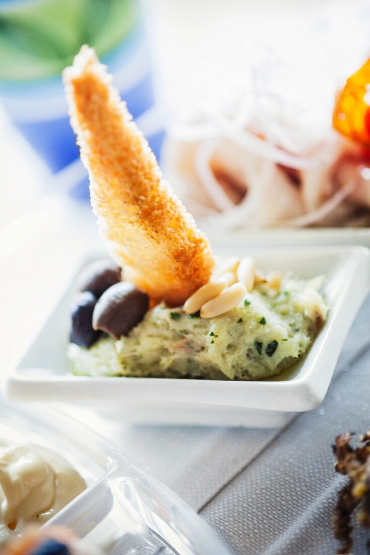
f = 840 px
Measure longest side of the golden brown crust at (132, 190). Use meters. Digits only.
0.07

I'd like the distance from the camera to the black olive at (120, 309). Use meters. Digits only.
0.23

0.03 m of clearance, enough for the black olive at (120, 309)? Answer yes or no.
yes

